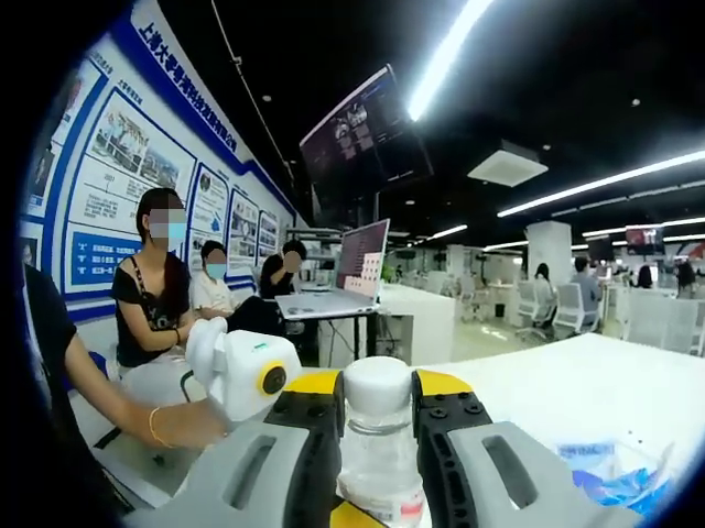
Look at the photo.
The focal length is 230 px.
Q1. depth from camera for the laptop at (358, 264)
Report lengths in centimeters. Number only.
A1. 75.8

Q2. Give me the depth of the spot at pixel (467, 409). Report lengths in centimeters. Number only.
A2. 6.7

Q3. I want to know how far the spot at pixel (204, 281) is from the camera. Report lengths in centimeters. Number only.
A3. 143.1

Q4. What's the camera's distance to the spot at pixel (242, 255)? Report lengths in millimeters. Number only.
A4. 2687

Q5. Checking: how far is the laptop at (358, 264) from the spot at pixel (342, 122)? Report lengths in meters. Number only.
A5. 0.492

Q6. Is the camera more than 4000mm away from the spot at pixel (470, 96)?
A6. Nope

